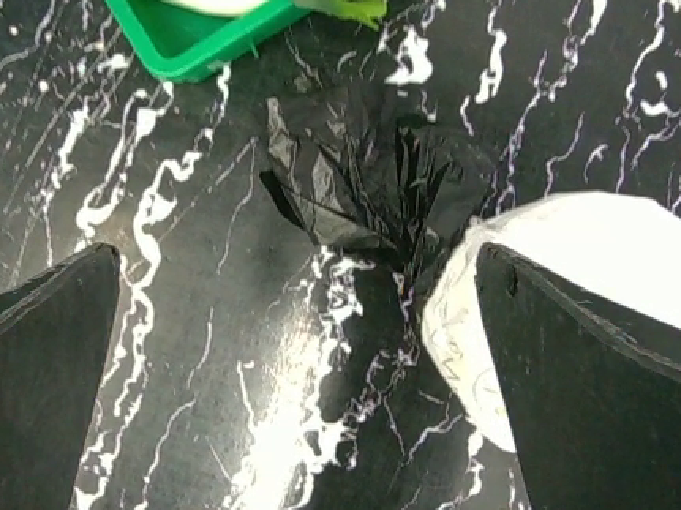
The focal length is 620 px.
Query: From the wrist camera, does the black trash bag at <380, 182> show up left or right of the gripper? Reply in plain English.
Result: Right for the black trash bag at <380, 182>.
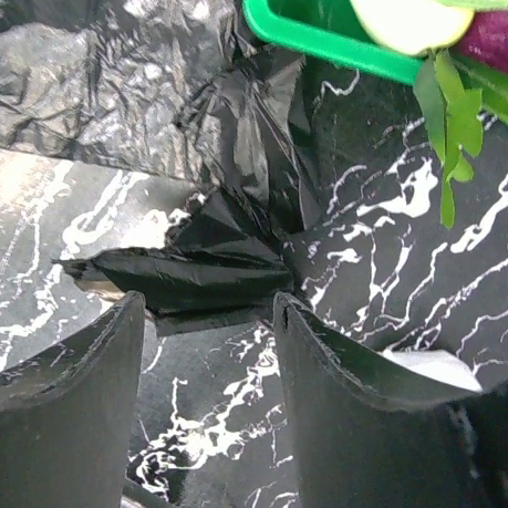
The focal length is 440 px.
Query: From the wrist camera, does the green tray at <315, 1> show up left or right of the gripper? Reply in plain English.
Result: Right for the green tray at <315, 1>.
